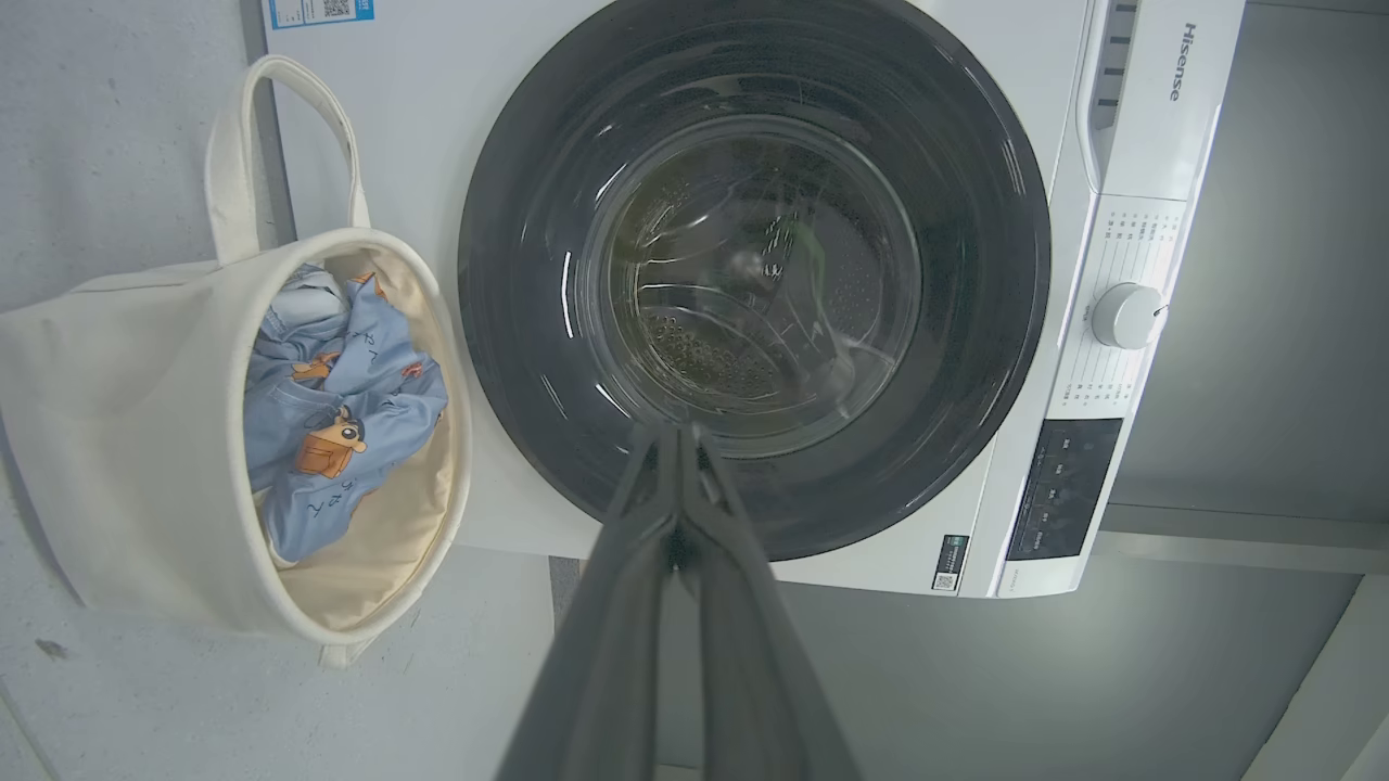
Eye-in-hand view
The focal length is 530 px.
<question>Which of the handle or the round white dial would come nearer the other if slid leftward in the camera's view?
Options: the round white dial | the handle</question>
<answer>the round white dial</answer>
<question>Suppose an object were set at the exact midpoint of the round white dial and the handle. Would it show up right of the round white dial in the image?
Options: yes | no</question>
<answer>no</answer>
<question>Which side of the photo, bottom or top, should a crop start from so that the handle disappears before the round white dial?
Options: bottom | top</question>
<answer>top</answer>
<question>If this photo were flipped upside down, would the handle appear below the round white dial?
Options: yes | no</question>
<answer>yes</answer>
